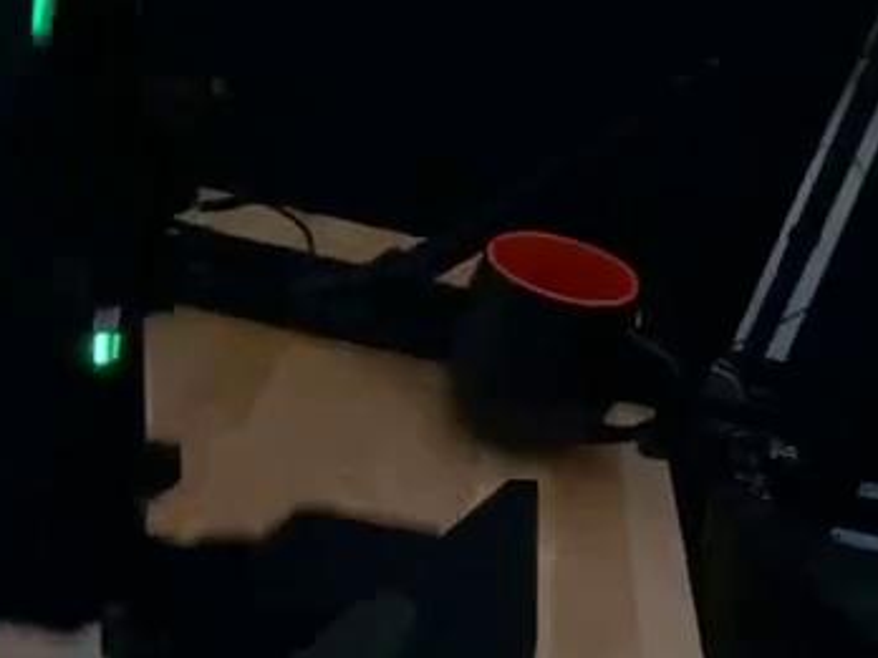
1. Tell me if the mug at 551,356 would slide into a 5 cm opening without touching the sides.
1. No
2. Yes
1
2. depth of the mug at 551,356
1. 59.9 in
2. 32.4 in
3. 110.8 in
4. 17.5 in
4
